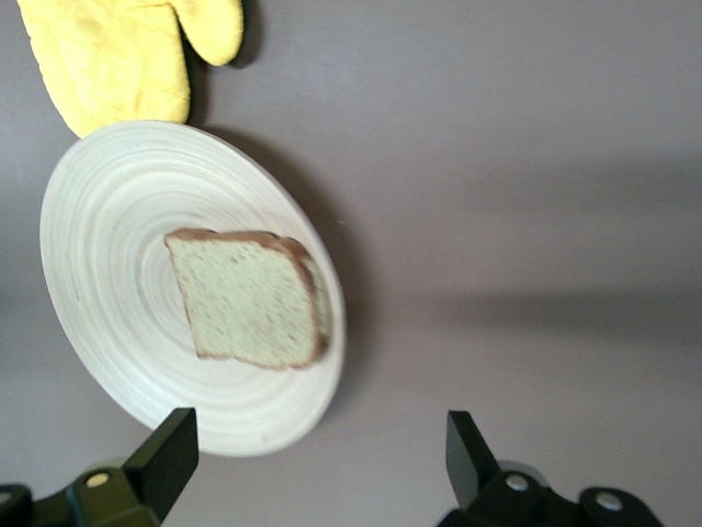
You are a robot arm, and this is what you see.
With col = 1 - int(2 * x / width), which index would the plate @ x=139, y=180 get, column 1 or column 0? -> column 1
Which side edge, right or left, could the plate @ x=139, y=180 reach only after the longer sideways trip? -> right
